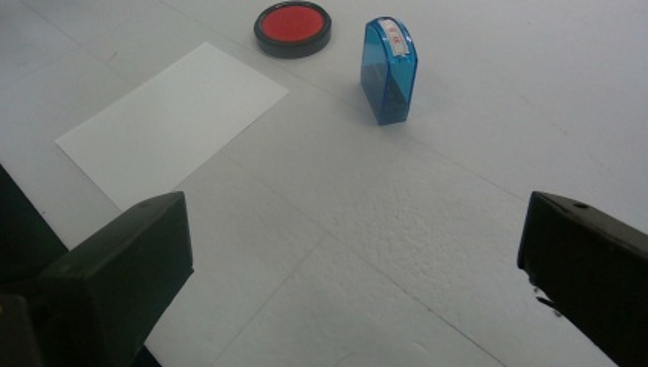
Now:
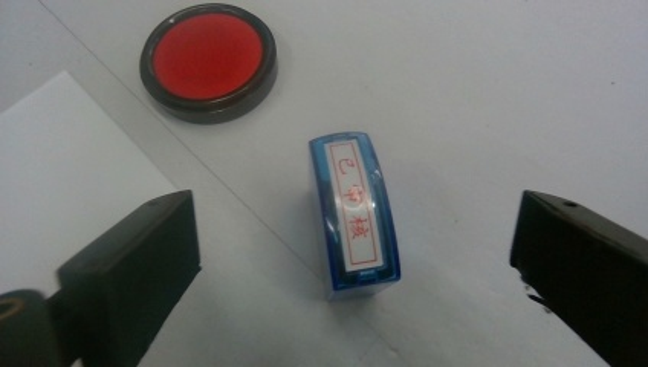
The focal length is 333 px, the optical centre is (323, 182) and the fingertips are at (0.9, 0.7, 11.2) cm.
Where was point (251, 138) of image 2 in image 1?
[321, 63]
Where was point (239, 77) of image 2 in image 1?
[312, 32]
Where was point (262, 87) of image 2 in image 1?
[324, 38]
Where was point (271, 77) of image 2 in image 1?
[329, 33]
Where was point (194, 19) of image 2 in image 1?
[283, 8]
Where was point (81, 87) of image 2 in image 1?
[217, 48]
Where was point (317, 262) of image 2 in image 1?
[370, 110]
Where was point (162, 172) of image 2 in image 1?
[272, 80]
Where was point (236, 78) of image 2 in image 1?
[310, 32]
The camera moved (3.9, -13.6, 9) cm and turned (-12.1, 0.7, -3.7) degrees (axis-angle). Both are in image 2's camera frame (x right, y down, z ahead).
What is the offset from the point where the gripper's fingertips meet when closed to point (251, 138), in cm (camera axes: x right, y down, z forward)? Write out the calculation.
Match in image 1: (321, 63)
Lens distortion: small
Without the rotation = (321, 63) rotated by (12.1, -0.7, 3.7) degrees = (327, -24)
Disparity in y = -24 - 138 = -162 px
Pixels from centre = -24 - 182 = -206 px
Depth = (focal length × move down - pixels from centre × move ahead) / disparity = (333 × (-13.6) - (-206) × 9) / (-162) = (-4528.8 - (-1854)) / (-162) = -2674.8 / (-162) = 16.5 cm
Right of the camera = (x - centre x) × depth / focal length = (251 - 323) × 16.5 / 333 = -3.6 cm
Down from the camera = (y - centre y) × depth / focal length = (138 - 182) × 16.5 / 333 = -2.2 cm
Offset = (right, down, depth) - fingertips = (-3.6, -2.2, 16.5) - (0.9, 0.7, 11.2) = (-4.5, -2.9, 5.3) cm
Between the fingers? no
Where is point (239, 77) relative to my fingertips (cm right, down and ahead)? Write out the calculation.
Match in image 1: (312, 32)
Lens distortion: small
Without the rotation = (312, 32) rotated by (12.1, -0.7, 3.7) degrees = (320, -64)
Disparity in y = -64 - 77 = -141 px
Pixels from centre = -64 - 182 = -246 px
Depth = (focal length × move down - pixels from centre × move ahead) / disparity = (333 × (-13.6) - (-246) × 9) / (-141) = (-4528.8 - (-2214)) / (-141) = -2314.8 / (-141) = 16.4 cm
Right of the camera = (x - centre x) × depth / focal length = (239 - 323) × 16.4 / 333 = -4.1 cm
Down from the camera = (y - centre y) × depth / focal length = (77 - 182) × 16.4 / 333 = -5.2 cm
Offset = (right, down, depth) - fingertips = (-4.1, -5.2, 16.4) - (0.9, 0.7, 11.2) = (-5.0, -5.9, 5.2) cm
Between the fingers? no
